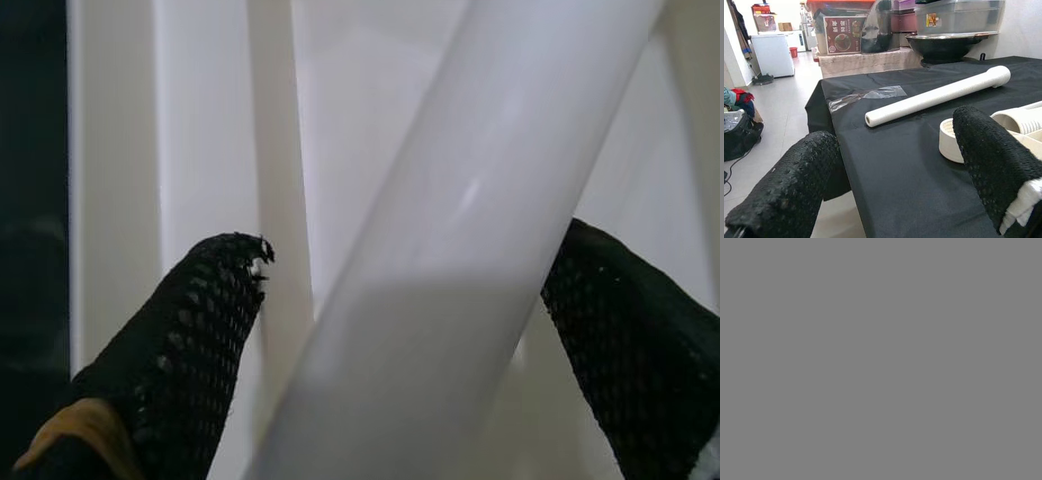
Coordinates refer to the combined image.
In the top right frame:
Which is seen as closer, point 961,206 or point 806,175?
point 806,175

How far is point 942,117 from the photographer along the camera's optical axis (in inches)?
14.72

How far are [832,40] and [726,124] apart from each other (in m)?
1.051

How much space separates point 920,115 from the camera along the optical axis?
380 millimetres

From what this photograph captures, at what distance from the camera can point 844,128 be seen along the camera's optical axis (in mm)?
350

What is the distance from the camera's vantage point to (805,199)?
0.068 meters

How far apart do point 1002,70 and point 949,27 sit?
49.0cm

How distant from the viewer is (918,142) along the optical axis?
30.1 cm

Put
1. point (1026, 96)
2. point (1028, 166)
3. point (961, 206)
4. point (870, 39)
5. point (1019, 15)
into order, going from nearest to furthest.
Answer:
point (1028, 166), point (961, 206), point (1026, 96), point (1019, 15), point (870, 39)

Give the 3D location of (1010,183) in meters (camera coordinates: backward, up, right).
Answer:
(-0.062, -0.020, 0.039)

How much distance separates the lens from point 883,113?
35.1 centimetres

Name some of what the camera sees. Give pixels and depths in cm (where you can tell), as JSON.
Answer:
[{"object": "loose leg", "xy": [937, 94], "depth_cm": 40.8}, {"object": "corner socket", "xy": [952, 141]}]

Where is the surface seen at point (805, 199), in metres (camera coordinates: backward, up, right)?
(-0.068, -0.028, -0.027)

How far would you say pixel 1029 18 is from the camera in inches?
32.70

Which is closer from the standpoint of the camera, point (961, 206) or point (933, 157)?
point (961, 206)

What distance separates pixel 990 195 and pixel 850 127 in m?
0.293

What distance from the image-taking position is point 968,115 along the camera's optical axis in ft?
0.302

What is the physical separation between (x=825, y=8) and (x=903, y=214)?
113.8 centimetres
